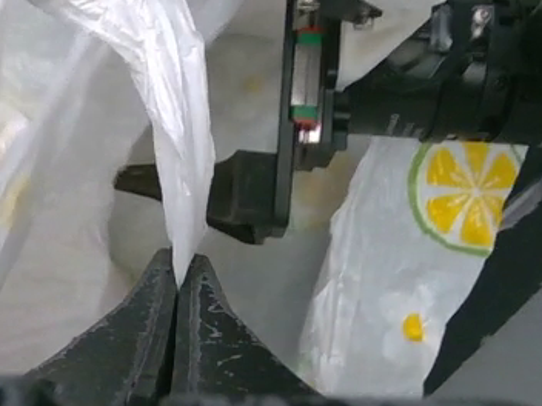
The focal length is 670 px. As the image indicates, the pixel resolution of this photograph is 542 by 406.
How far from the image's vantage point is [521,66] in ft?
0.732

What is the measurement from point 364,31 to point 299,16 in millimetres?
22

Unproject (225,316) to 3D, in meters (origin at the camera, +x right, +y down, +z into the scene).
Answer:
(-0.007, 0.018, 0.104)

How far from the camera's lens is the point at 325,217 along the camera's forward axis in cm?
38.0

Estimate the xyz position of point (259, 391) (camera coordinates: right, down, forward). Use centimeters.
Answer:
(-0.2, 2.2, 7.7)

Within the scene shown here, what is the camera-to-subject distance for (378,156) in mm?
306

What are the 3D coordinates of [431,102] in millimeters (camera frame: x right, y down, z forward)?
(54, -34, 229)

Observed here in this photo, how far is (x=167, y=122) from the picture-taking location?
0.380 feet

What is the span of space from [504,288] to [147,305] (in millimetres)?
355

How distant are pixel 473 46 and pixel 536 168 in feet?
0.803

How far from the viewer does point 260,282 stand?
14.38 inches

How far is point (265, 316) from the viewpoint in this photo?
0.365 meters

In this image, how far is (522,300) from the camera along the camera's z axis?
0.425 metres

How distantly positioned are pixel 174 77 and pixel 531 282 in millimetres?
368

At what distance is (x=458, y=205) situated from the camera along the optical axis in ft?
1.019

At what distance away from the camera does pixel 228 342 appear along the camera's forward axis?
0.093 meters

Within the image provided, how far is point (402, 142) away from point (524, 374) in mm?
199
